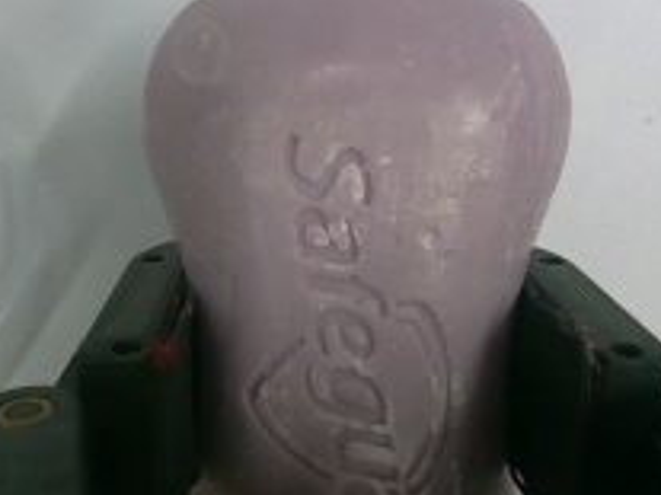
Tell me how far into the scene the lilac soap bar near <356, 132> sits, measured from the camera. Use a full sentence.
The lilac soap bar near <356, 132> lies at roughly 69 millimeters from the camera.
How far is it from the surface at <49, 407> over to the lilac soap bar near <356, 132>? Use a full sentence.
The segment joining the surface at <49, 407> and the lilac soap bar near <356, 132> has a length of 40 millimeters.
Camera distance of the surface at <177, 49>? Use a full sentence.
The range from the camera to the surface at <177, 49> is 74 millimeters.
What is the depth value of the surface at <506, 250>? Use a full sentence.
The surface at <506, 250> appears at a camera distance of 76 millimeters.
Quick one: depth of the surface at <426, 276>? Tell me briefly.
The surface at <426, 276> sits 71 millimeters from the camera.
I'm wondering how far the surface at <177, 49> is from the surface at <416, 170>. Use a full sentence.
The actual distance between the surface at <416, 170> and the surface at <177, 49> is close to 29 millimeters.
